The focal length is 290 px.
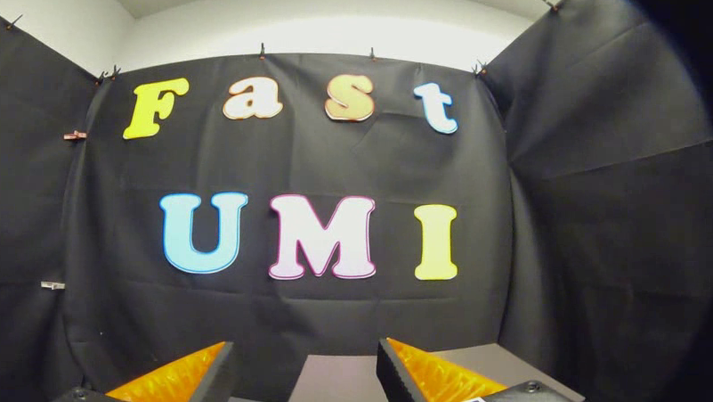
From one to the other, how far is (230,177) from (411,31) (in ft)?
4.594

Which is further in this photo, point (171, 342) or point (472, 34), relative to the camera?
point (472, 34)

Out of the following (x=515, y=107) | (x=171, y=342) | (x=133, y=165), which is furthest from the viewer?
(x=515, y=107)

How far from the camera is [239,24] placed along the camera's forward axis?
1.389 meters

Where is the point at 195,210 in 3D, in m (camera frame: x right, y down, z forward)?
(-0.562, 0.032, 0.914)

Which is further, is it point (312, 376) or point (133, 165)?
point (133, 165)

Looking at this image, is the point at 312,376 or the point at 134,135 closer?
the point at 312,376

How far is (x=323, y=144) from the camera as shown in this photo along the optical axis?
1.053 metres

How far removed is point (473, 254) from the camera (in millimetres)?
985

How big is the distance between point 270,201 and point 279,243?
16.9cm

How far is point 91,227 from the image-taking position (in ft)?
2.680

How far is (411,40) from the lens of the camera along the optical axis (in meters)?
1.392

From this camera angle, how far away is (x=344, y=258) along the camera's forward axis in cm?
94.5

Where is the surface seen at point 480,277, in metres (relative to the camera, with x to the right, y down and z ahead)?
(0.459, 0.302, 0.958)

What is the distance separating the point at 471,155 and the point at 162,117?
1288mm

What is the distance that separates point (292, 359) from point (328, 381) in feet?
1.820

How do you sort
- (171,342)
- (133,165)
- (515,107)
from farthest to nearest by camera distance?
(515,107), (133,165), (171,342)

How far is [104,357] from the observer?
0.664 m

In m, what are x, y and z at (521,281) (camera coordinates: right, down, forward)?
(0.607, 0.307, 0.894)

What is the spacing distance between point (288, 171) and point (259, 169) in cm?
10.7

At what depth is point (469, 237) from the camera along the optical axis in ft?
3.293

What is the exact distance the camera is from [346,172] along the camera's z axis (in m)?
1.034

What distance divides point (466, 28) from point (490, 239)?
162.5 cm
